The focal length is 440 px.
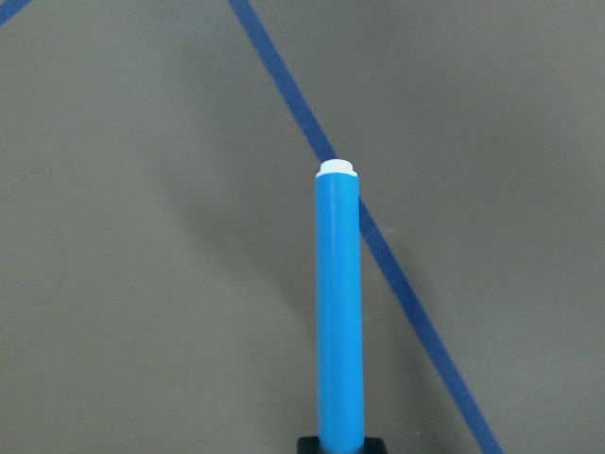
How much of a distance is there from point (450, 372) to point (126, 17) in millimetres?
284

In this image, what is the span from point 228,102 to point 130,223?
0.093m

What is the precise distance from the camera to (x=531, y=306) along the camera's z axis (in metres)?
0.244

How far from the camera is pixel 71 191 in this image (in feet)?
0.873

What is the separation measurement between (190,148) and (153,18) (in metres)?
0.083

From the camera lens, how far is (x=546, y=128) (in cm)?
24.4

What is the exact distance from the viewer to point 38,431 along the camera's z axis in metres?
0.264

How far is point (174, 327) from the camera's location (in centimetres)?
25.9

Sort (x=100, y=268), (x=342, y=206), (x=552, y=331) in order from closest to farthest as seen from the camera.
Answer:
(x=342, y=206), (x=552, y=331), (x=100, y=268)

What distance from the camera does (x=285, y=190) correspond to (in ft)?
0.838

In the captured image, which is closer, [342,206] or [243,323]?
[342,206]

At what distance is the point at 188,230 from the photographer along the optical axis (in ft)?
0.852

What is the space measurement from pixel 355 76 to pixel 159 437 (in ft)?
0.794

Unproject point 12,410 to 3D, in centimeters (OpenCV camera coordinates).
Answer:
(-17.8, 11.3, 26.6)

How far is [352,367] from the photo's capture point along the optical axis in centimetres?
14.2

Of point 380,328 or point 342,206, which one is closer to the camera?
point 342,206

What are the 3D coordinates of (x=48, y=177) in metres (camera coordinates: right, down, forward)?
(-0.156, -0.030, 0.267)

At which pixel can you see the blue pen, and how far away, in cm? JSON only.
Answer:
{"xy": [337, 304], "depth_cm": 14.4}
